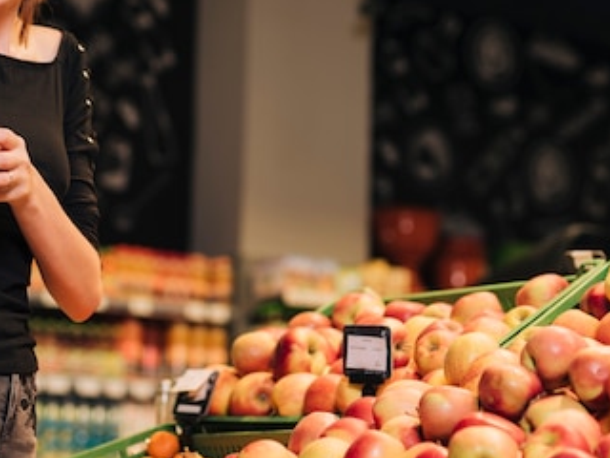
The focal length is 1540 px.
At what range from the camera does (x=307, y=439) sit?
8.23 ft

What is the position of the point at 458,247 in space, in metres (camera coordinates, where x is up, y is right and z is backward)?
(-0.11, 0.90, -9.07)

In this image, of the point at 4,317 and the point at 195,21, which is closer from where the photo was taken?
the point at 4,317

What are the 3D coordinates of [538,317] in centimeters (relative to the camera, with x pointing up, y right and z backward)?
(-16, 41, -274)

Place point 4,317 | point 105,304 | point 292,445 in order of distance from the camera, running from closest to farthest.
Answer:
point 4,317 → point 292,445 → point 105,304

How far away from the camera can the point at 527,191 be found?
9.73 metres

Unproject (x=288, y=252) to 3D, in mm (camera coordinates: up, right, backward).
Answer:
(-129, -88, -8376)

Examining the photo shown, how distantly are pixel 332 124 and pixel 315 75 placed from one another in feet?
0.97

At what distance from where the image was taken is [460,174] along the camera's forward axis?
952 cm

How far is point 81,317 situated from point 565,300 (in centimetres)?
93

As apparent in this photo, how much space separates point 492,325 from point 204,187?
581cm

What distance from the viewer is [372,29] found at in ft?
29.9

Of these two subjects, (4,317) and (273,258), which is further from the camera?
(273,258)

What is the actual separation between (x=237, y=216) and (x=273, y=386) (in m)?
5.26

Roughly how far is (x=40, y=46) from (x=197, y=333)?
559 centimetres

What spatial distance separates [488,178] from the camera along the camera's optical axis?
9626 millimetres

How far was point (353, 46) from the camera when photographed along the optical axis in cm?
882

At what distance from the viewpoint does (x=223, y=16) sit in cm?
858

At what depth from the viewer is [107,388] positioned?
744 cm

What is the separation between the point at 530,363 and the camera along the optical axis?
94.1 inches

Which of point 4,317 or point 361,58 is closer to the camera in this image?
point 4,317

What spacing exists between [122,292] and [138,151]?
4.00 ft

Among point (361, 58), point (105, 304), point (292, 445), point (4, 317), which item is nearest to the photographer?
point (4, 317)
